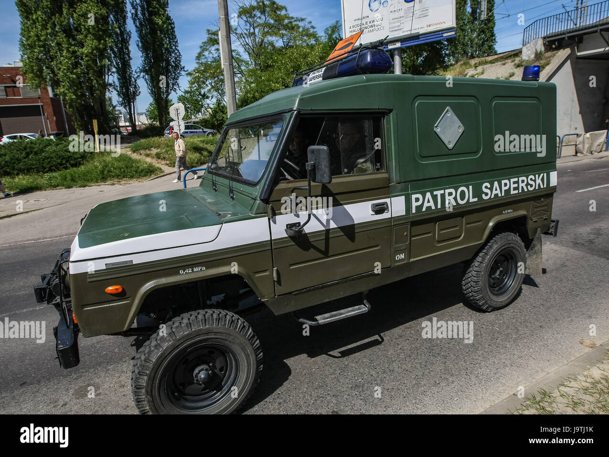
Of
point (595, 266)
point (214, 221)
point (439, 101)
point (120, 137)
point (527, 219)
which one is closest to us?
point (214, 221)

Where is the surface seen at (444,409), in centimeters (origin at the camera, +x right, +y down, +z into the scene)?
(107, 139, 297)

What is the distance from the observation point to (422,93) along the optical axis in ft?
11.7

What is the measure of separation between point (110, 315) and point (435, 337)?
306 cm

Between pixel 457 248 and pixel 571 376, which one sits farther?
pixel 457 248

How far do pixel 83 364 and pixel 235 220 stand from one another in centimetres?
232

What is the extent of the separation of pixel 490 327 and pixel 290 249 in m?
2.49

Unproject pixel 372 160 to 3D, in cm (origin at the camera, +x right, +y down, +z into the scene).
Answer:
(61, -60, 346)

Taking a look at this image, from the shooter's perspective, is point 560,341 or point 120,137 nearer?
point 560,341

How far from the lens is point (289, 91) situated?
138 inches

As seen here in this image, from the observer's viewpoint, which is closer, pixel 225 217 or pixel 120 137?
pixel 225 217

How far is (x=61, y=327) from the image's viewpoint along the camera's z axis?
3014 millimetres

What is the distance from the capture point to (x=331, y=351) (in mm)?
3831

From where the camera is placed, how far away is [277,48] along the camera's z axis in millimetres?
29138

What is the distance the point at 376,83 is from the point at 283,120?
36.0 inches

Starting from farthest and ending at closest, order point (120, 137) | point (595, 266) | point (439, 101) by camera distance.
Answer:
point (120, 137) > point (595, 266) > point (439, 101)

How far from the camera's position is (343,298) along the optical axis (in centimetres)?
484

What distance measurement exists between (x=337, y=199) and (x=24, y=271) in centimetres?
600

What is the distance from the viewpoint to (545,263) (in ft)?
19.3

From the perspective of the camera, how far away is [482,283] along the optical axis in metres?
4.26

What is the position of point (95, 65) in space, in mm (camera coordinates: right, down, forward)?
(-11513, -8969, 21471)

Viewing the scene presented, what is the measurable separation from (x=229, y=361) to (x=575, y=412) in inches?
100

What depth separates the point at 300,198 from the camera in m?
3.09
